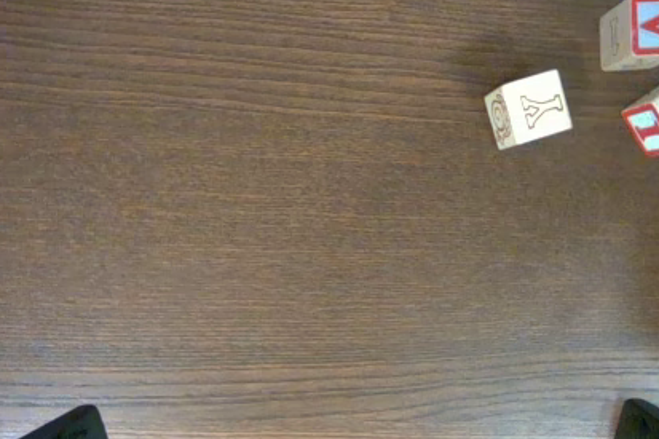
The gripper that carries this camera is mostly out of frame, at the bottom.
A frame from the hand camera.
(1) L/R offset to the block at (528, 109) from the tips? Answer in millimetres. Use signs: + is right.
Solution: 82
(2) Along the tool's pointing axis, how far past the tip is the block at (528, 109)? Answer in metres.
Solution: 0.190
